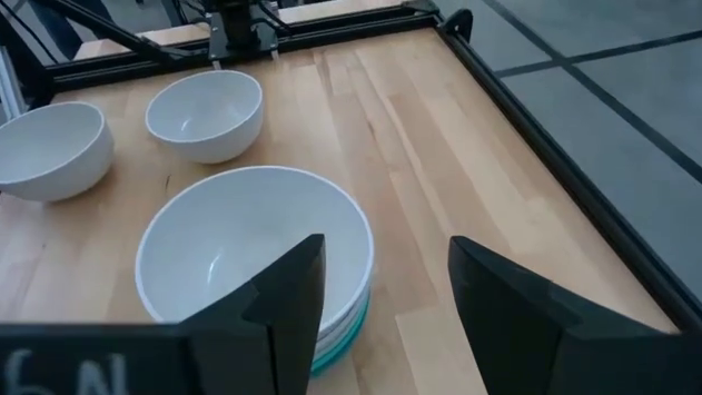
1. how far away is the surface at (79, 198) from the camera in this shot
468 mm
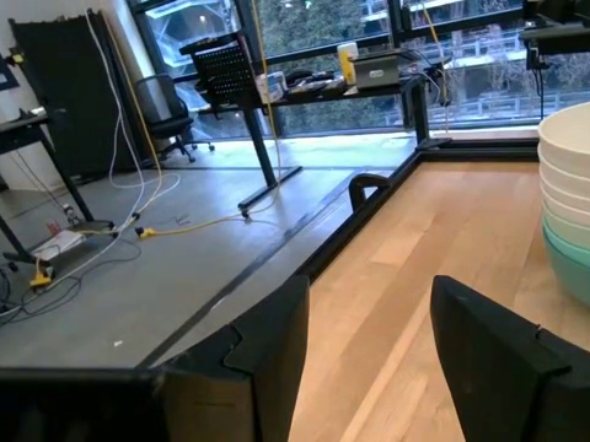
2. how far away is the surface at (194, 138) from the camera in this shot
4946 mm
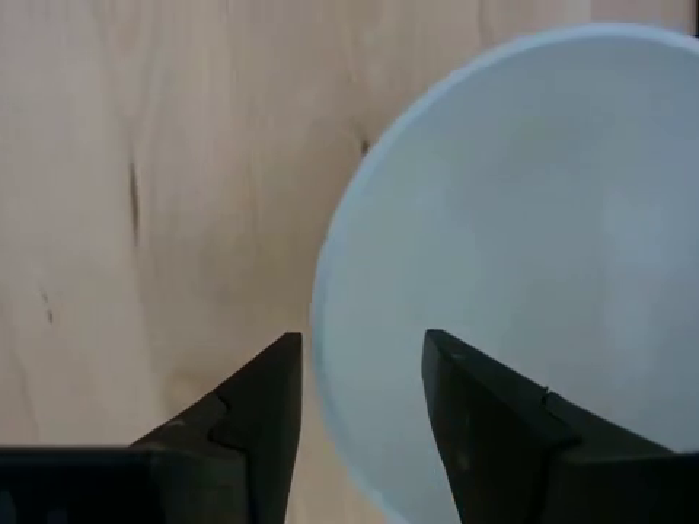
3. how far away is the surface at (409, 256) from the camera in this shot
152 mm
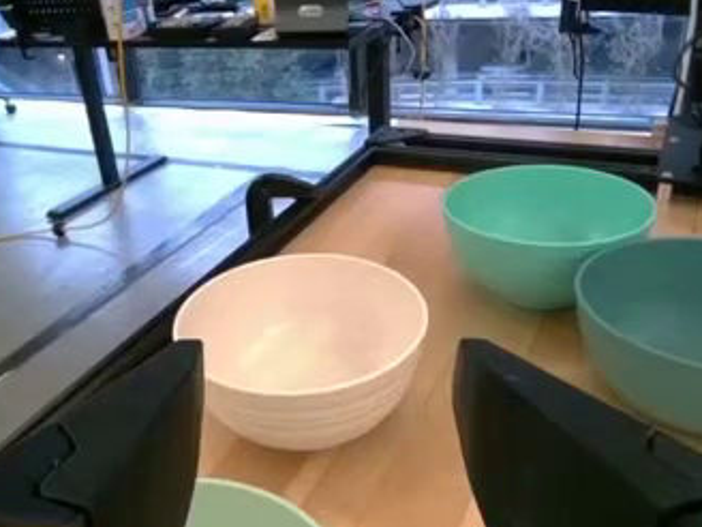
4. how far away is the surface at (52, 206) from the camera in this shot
3016 mm
